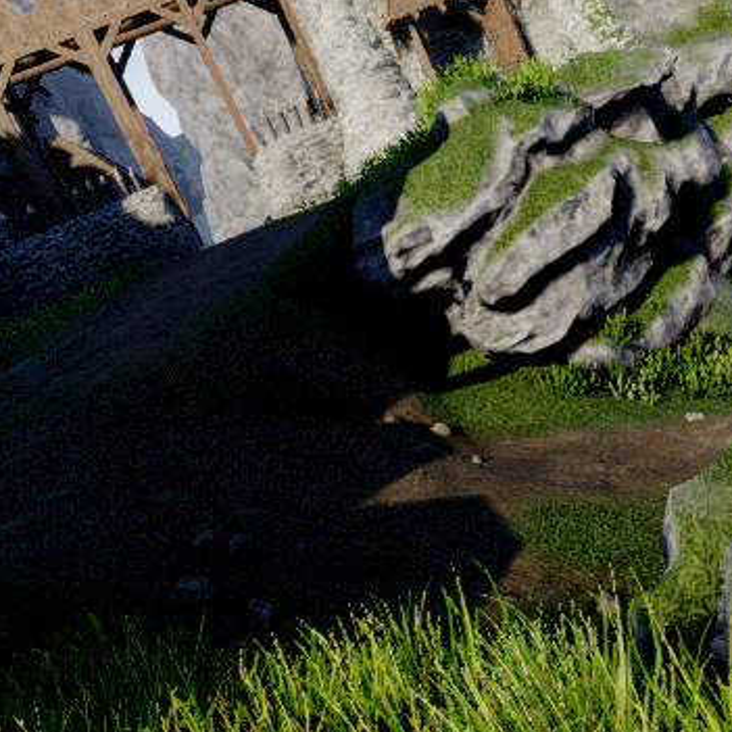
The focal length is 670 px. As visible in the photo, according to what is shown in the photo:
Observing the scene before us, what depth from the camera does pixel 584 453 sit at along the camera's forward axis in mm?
9815

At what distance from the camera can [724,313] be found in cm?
1445

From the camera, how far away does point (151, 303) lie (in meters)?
17.5

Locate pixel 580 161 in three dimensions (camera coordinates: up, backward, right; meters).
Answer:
(4.23, -12.95, 4.46)

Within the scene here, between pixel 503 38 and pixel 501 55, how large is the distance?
2.17 ft

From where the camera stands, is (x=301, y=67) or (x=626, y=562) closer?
(x=626, y=562)

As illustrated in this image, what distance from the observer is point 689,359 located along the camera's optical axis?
12.6 m

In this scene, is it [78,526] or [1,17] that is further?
[1,17]

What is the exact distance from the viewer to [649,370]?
12.6 meters

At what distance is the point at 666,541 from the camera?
224 inches

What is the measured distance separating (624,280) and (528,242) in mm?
2654

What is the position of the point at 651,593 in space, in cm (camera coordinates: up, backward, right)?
(-171, -536, 223)

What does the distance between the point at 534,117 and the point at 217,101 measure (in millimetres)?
59470

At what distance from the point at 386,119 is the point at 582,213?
14.4 m

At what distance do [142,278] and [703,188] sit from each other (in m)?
18.0

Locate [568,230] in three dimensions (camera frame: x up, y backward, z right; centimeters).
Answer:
(247, -1159, 369)

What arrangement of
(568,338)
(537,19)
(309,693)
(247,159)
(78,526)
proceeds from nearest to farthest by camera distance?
(309,693), (78,526), (568,338), (537,19), (247,159)

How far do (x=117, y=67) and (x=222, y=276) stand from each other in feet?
57.5

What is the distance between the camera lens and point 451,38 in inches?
1253

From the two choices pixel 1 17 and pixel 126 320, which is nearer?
pixel 126 320

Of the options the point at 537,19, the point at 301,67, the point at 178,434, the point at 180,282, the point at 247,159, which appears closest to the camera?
the point at 178,434

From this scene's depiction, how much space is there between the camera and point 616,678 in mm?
3084

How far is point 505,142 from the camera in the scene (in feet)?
40.0
